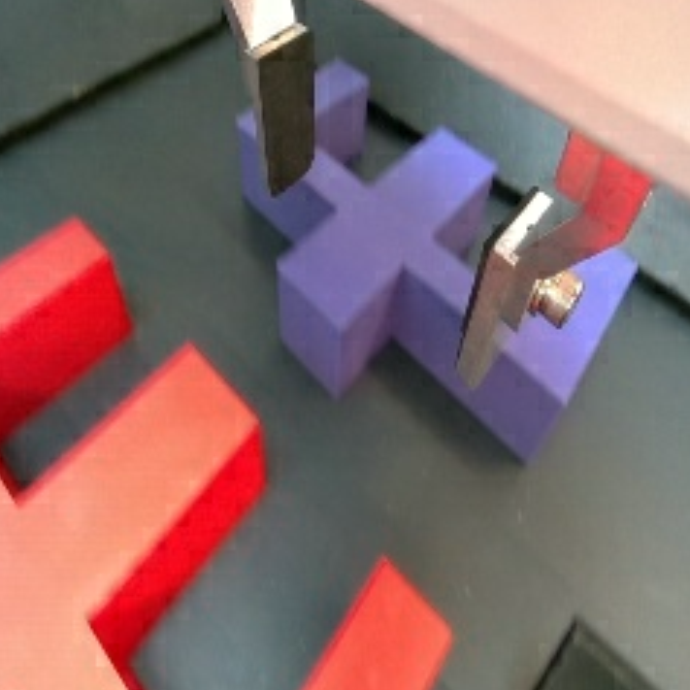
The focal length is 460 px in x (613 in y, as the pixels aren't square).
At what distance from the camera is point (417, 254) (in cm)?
16.5

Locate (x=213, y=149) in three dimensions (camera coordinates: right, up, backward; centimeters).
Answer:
(-6.8, 7.6, -23.5)

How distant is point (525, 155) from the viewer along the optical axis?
0.741 feet

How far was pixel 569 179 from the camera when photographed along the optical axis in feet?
0.318

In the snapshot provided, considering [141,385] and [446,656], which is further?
[141,385]

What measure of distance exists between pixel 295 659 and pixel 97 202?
17.4 centimetres

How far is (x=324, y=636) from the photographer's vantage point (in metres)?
0.129

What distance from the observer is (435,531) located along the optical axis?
147 mm

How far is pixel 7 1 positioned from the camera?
215 millimetres

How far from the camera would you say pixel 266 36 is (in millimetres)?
145

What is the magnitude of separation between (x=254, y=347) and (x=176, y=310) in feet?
0.115

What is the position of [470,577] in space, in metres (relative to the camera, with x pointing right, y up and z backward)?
(0.039, -0.054, -0.141)

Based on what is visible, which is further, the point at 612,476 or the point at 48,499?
the point at 612,476

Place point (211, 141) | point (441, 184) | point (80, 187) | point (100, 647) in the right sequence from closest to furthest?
point (100, 647) → point (441, 184) → point (80, 187) → point (211, 141)

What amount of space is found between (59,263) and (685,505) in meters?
0.223

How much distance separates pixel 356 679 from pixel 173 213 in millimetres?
170

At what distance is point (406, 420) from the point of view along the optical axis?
16.6 cm

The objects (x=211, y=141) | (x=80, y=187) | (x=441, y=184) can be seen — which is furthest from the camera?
(x=211, y=141)

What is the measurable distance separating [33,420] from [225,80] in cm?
18.4

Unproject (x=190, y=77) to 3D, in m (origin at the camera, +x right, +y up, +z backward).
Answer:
(-0.092, 0.119, -0.268)

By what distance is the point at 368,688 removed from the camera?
0.317 feet

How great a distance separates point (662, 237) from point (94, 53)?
11.44 inches

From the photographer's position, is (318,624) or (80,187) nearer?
(318,624)
